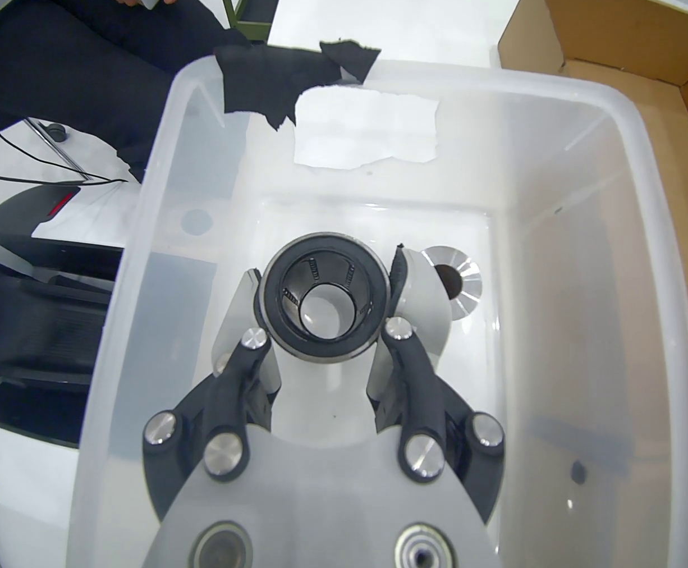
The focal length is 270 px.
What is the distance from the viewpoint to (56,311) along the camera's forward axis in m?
0.42

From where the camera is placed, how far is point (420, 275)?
10.6cm

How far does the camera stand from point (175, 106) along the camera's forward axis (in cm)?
9.9

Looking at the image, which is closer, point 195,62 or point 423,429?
point 423,429

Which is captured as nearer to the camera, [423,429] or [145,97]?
[423,429]

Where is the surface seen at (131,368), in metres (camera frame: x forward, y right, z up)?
(0.084, -0.070, -0.028)

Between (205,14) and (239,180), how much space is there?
0.44 m

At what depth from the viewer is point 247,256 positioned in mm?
185

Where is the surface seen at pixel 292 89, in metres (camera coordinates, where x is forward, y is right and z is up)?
(0.110, -0.023, 0.085)

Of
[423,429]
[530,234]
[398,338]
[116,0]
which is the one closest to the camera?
[423,429]

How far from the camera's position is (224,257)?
0.569 feet

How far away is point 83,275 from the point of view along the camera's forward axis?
0.52m

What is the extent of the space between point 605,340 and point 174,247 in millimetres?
181

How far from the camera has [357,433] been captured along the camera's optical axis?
0.17 m

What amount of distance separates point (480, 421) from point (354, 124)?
0.430 feet

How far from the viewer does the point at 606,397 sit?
0.10 meters

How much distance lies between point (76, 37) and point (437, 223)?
53.4cm
